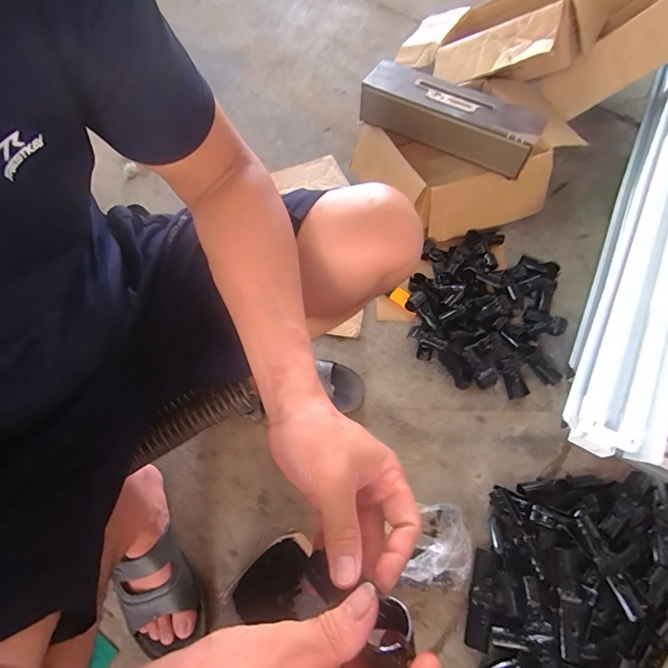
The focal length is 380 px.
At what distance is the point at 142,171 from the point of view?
1.01 metres

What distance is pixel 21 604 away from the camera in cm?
31.1

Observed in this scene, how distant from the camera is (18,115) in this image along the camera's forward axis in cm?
21.5

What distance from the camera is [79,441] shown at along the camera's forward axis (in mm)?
398

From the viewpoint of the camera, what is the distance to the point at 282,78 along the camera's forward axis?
4.082 feet

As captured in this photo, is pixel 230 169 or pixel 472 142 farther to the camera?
pixel 472 142

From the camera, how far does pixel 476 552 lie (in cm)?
60.4

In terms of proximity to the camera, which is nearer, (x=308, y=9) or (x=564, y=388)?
(x=564, y=388)

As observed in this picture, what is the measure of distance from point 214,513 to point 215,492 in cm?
3.4

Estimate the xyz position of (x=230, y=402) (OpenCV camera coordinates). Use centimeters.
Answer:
(-14.3, 9.5, 51.7)

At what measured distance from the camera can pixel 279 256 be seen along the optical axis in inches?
13.46

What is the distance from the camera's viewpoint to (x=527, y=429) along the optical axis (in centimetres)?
70.5

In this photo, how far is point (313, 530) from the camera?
2.048 feet

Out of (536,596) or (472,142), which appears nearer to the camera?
(536,596)

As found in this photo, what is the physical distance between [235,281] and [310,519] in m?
0.47

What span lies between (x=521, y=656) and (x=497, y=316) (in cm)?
54.7

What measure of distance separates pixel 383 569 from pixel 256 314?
0.21 meters

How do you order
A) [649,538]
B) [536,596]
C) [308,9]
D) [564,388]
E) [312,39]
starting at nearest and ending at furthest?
[536,596], [649,538], [564,388], [312,39], [308,9]

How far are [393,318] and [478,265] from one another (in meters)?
0.22

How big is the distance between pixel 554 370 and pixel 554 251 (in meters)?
0.33

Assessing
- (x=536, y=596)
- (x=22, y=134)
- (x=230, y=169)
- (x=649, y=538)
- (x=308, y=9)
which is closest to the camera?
(x=22, y=134)

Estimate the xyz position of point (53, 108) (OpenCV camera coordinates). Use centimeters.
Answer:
(-17.1, -13.7, 22.9)

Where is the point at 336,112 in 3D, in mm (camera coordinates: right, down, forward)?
(8, -666, 1129)
